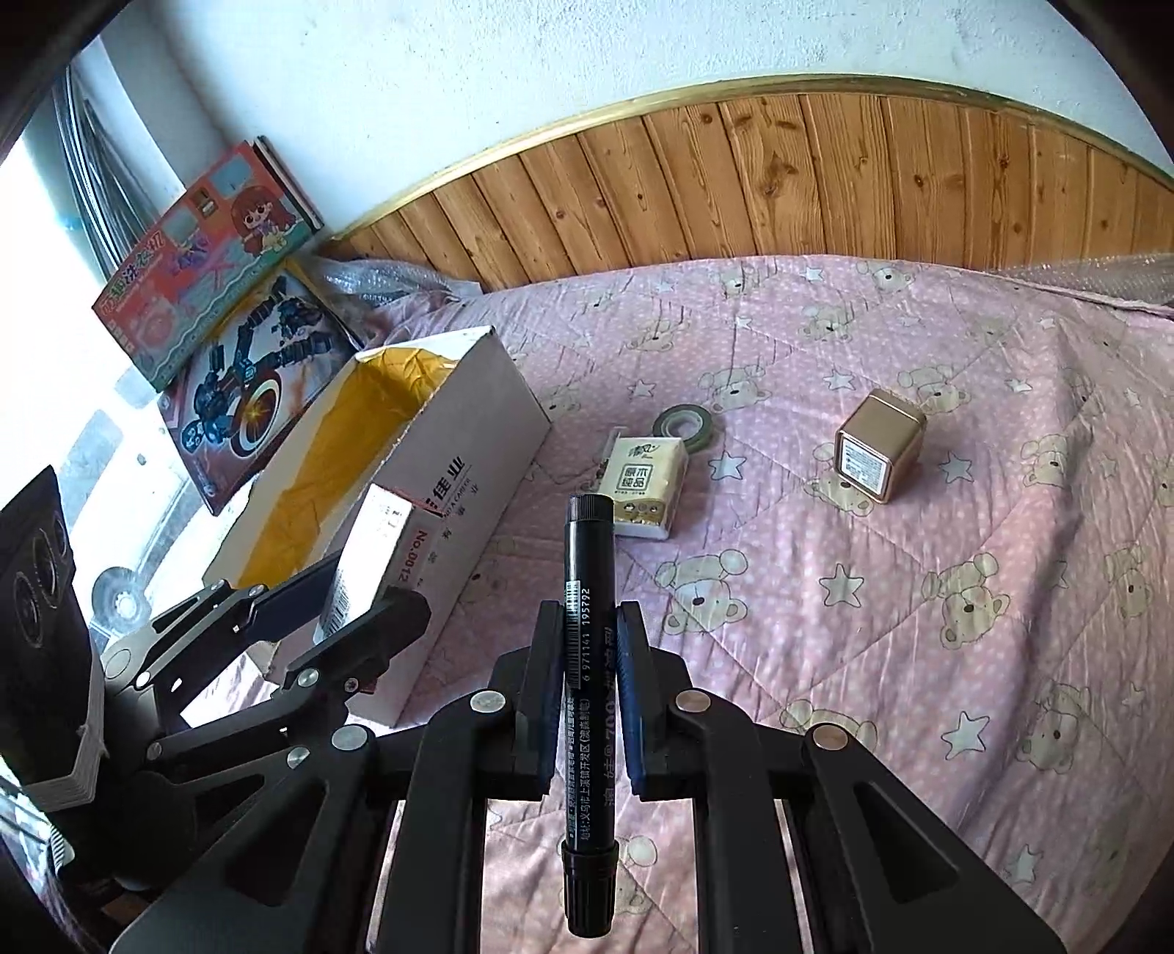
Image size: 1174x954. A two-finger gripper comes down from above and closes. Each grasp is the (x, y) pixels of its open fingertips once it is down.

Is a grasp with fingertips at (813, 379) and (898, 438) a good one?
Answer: No

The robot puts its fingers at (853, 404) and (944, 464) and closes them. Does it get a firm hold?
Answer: Yes

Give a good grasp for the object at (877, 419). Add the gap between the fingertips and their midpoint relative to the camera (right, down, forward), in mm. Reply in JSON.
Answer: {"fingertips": [[842, 418], [920, 495]], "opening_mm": 84, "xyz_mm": [198, -30, 258]}

